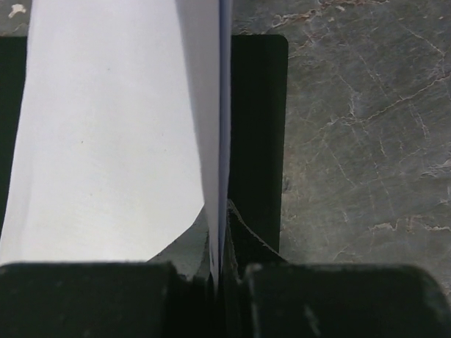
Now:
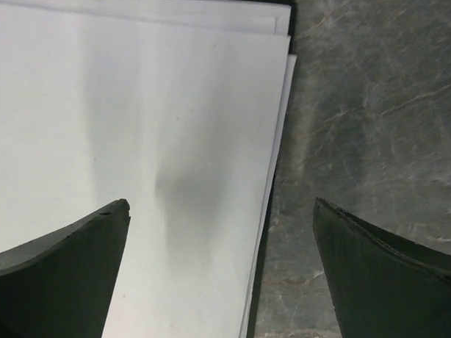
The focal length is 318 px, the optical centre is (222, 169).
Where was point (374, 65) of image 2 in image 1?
[357, 77]
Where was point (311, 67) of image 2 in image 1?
[301, 84]
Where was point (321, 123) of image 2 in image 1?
[315, 132]
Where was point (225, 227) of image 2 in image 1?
hidden
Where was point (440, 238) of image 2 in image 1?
[436, 227]
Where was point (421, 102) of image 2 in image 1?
[402, 105]
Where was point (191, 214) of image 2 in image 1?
hidden
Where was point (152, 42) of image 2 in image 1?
[156, 74]
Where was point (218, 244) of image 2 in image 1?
hidden
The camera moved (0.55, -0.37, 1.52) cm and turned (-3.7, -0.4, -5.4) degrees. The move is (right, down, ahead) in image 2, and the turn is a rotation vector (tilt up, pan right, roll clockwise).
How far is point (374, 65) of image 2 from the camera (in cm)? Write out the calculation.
In image 1: (357, 77)
Lens distortion: small
Without the rotation = (357, 77) rotated by (3.7, 0.4, 5.4) degrees = (372, 68)
Parallax in y = 68 - 65 = 3 px, too small to triangulate
Depth by eye ~ 15.5 cm
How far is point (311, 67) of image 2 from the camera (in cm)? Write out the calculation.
In image 1: (301, 84)
Lens distortion: small
Without the rotation = (301, 84) rotated by (3.7, 0.4, 5.4) degrees = (314, 70)
Parallax in x = 314 - 311 = 3 px, too small to triangulate
Depth by eye ~ 15.8 cm
